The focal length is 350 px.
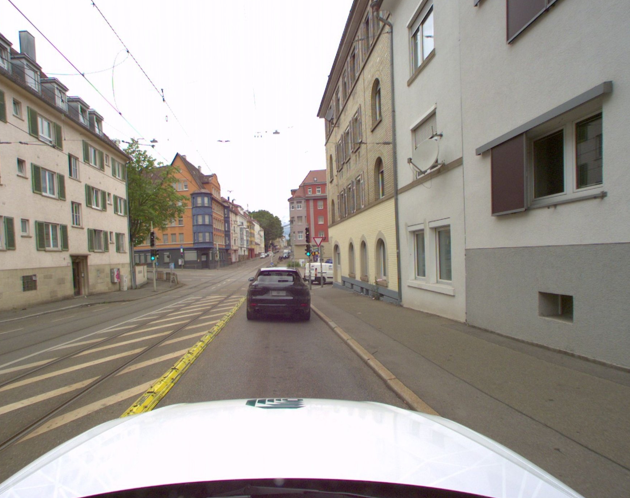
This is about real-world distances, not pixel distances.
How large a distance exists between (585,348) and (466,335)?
7.10 ft

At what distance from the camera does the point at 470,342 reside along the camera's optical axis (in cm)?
672

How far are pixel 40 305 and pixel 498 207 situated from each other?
19.4 m

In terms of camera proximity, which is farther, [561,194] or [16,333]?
[16,333]

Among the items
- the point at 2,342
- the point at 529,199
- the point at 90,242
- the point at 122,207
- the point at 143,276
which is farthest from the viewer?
the point at 143,276

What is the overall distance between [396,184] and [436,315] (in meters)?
4.76

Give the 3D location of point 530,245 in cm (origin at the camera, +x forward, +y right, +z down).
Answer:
(628, 348, -4)

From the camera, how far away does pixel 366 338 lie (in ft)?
24.1

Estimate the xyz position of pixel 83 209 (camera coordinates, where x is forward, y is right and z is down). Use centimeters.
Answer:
(2108, -1501, -257)

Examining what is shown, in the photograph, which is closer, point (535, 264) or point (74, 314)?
point (535, 264)

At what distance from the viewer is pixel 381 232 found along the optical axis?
1459cm

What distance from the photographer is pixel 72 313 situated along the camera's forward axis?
524 inches

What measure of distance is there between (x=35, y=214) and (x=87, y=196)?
17.6 feet

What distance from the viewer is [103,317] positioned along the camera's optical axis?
11279 mm

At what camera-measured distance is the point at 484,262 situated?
754cm

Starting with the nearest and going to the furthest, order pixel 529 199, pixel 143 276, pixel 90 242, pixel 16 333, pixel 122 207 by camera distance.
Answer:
pixel 529 199 < pixel 16 333 < pixel 90 242 < pixel 122 207 < pixel 143 276

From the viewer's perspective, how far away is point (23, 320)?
1160 centimetres

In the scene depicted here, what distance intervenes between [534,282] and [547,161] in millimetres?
2094

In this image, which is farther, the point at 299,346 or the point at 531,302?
the point at 299,346

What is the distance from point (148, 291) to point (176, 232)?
4324 centimetres

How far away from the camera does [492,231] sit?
730 cm

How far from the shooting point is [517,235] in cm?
661

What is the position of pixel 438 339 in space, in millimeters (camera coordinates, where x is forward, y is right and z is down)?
(7062, 2324, 1736)
